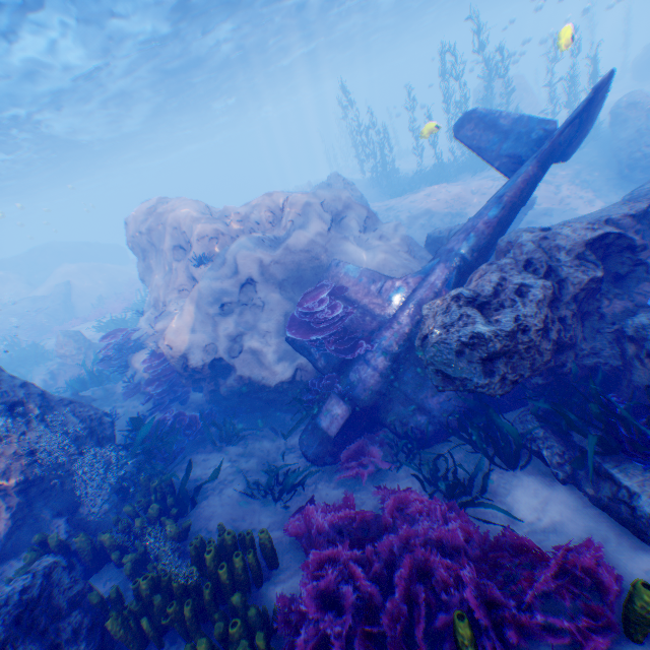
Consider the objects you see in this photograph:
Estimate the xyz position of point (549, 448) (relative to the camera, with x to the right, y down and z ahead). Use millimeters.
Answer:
(3374, 1851, 4875)

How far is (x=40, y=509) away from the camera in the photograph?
6070mm

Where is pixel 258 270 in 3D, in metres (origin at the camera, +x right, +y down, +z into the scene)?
(-1.89, -1.55, 9.25)

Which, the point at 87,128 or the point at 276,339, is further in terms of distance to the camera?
the point at 87,128

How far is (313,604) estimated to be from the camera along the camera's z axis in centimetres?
340

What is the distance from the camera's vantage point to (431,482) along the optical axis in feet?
18.3

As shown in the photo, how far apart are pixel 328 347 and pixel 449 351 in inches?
132

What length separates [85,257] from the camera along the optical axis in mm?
37719

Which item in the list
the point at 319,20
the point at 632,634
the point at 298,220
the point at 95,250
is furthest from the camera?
the point at 95,250

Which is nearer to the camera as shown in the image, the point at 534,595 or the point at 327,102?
the point at 534,595

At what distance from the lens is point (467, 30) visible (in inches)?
2313

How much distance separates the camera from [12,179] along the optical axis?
105ft

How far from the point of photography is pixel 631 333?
4715 millimetres

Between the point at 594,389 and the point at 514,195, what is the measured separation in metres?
4.52

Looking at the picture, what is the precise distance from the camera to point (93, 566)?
17.1ft

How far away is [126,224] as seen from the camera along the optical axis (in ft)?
45.9

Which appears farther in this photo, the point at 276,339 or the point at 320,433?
the point at 276,339

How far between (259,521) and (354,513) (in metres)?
1.86

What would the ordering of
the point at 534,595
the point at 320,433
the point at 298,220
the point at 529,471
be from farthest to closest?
1. the point at 298,220
2. the point at 320,433
3. the point at 529,471
4. the point at 534,595

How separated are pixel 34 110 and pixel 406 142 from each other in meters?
54.2

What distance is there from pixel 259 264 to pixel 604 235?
7.51 meters

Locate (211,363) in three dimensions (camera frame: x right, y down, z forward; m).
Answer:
(-3.10, 1.04, 8.89)

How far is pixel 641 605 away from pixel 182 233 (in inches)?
532
